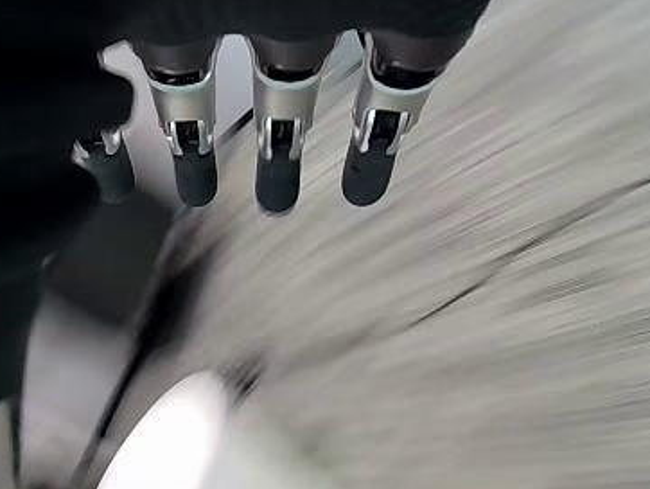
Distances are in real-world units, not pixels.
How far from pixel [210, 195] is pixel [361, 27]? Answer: 4.4in
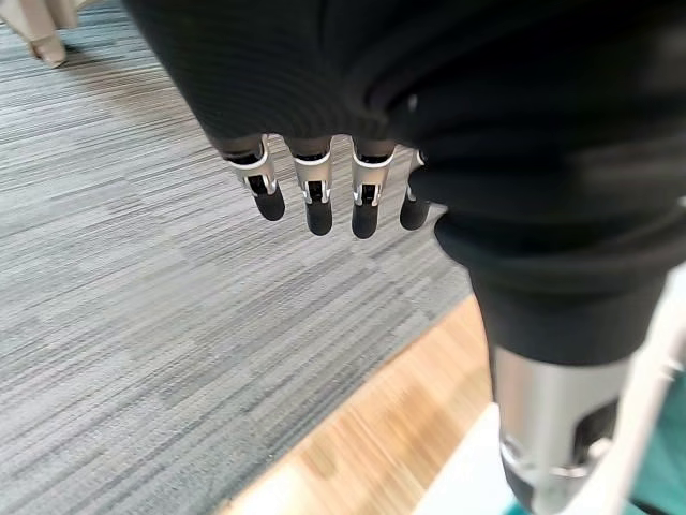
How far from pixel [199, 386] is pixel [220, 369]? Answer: 1.7in
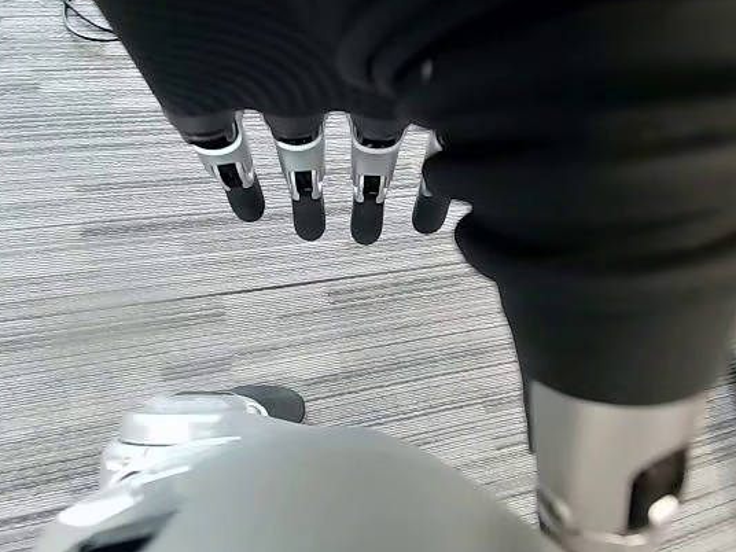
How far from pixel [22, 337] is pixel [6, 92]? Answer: 12.5in
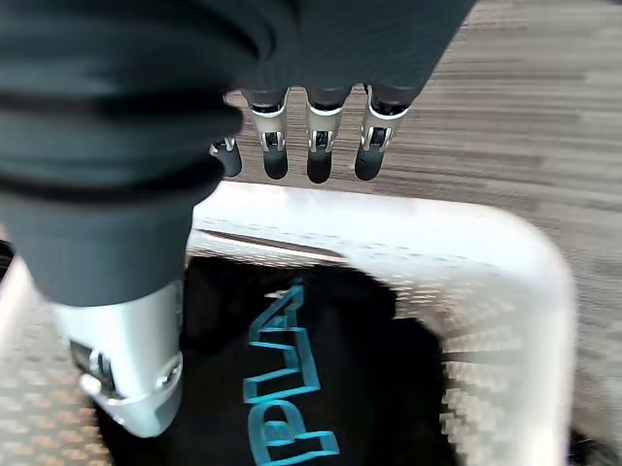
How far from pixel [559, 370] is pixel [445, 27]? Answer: 4.6in
